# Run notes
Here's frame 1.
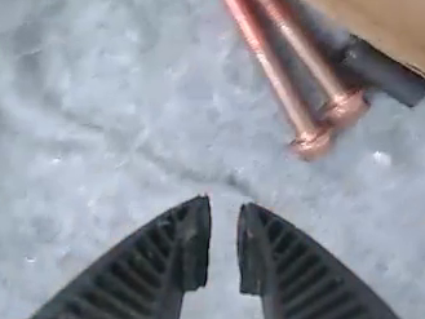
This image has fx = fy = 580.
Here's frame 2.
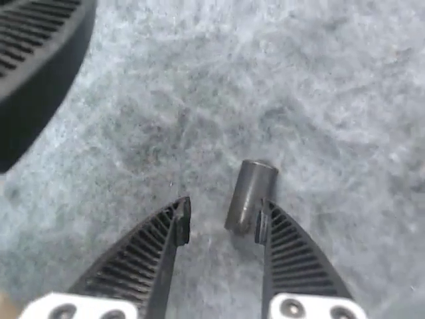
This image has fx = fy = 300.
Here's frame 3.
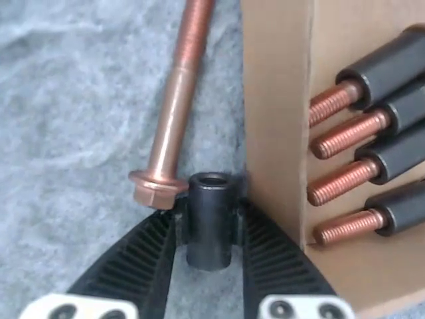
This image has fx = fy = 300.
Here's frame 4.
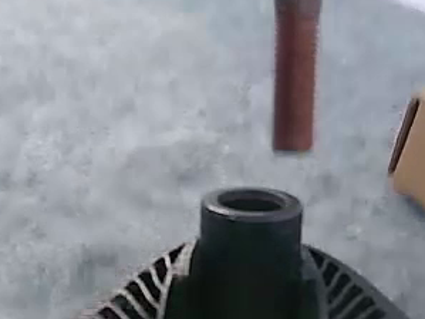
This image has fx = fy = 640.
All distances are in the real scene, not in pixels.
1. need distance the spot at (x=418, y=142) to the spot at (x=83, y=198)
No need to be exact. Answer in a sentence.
The distance separating the spot at (x=418, y=142) and the spot at (x=83, y=198) is roughly 13 cm.
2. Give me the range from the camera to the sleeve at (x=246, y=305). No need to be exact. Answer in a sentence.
In camera coordinates, the sleeve at (x=246, y=305) has a depth of 12 cm.
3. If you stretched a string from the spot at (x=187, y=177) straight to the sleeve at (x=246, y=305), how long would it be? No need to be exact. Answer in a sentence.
The 3D distance between the spot at (x=187, y=177) and the sleeve at (x=246, y=305) comes to 14 cm.
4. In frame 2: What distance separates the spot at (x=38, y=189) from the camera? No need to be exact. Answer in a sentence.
In camera coordinates, the spot at (x=38, y=189) has a depth of 16 cm.
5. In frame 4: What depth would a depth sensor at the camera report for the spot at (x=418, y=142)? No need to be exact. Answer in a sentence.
The spot at (x=418, y=142) appears at a camera distance of 24 cm.
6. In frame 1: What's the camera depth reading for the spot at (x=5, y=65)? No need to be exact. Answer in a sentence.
Along the camera's viewing axis, the spot at (x=5, y=65) is 23 cm out.
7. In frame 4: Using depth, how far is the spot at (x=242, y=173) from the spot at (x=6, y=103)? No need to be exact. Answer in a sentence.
Between the spot at (x=242, y=173) and the spot at (x=6, y=103), the distance is 11 cm.
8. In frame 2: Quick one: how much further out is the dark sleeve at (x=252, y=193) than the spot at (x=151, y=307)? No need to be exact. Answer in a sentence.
Subtracting the depth of the spot at (x=151, y=307) from that of the dark sleeve at (x=252, y=193) gives 7 cm.
